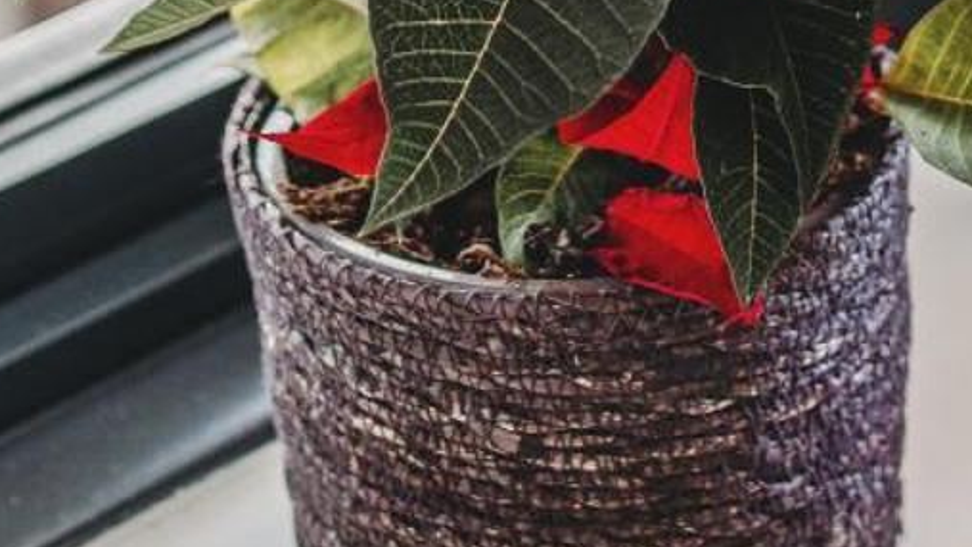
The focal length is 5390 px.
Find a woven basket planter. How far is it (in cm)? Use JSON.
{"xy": [583, 482], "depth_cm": 105.9}
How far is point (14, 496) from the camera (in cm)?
122.5
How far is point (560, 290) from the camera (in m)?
1.04
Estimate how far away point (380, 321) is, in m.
1.06
